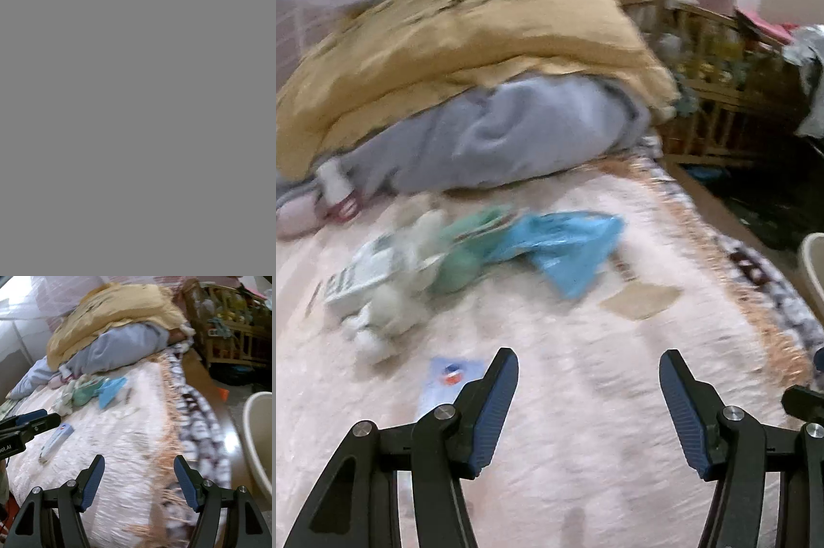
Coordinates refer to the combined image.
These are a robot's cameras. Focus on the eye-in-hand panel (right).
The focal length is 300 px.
less depth (the yellow quilt at (457, 57) vs the point at (789, 116)): the yellow quilt at (457, 57)
the printed white carton at (356, 278)–the green wad at (462, 264) distance: 12.9 centimetres
the printed white carton at (356, 278) distance to camera: 27.3 centimetres
less depth (the white crumpled wrapper at (395, 302) vs the pale pink bed cover at (592, 476)): the pale pink bed cover
